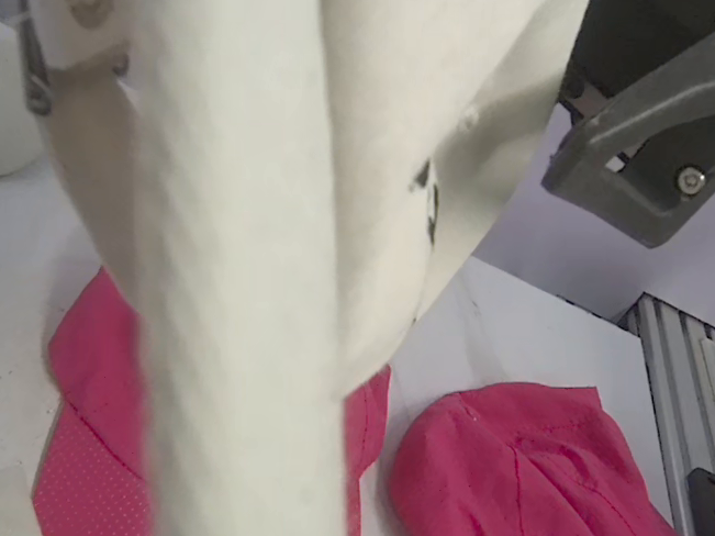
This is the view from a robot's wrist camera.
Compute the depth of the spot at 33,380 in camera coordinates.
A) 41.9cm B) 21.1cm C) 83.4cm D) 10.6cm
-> A
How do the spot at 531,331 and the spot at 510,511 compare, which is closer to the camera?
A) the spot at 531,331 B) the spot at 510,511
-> B
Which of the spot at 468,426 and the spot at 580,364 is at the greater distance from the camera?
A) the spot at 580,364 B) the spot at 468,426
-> A
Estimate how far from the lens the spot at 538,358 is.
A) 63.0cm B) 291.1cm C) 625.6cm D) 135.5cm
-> A
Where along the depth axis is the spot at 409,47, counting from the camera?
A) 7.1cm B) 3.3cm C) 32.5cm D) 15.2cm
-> A
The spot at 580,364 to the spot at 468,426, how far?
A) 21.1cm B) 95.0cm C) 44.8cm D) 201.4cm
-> A
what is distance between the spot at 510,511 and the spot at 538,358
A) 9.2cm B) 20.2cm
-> B
